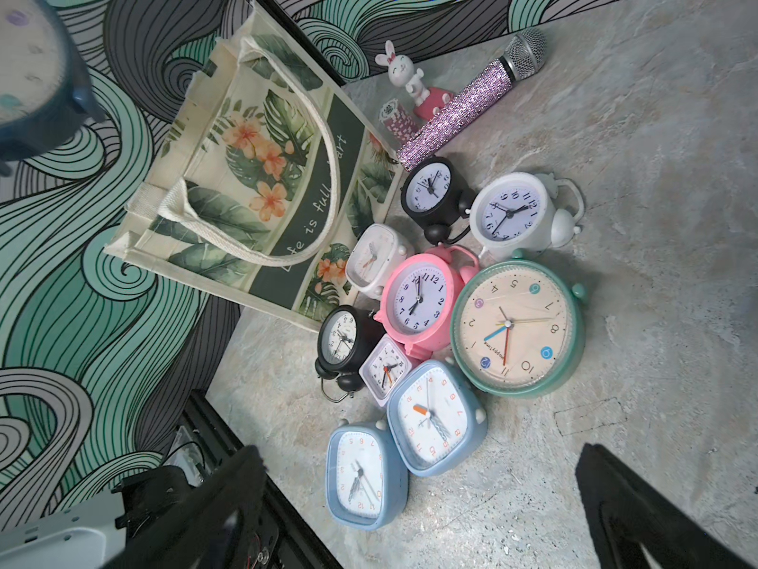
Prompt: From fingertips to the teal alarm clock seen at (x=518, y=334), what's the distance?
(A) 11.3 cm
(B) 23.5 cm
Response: (B) 23.5 cm

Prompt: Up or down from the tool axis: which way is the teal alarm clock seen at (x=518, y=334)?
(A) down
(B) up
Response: (A) down

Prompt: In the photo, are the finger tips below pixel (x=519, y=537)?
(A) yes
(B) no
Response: (B) no

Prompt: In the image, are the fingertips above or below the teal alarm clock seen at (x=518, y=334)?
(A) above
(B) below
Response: (B) below

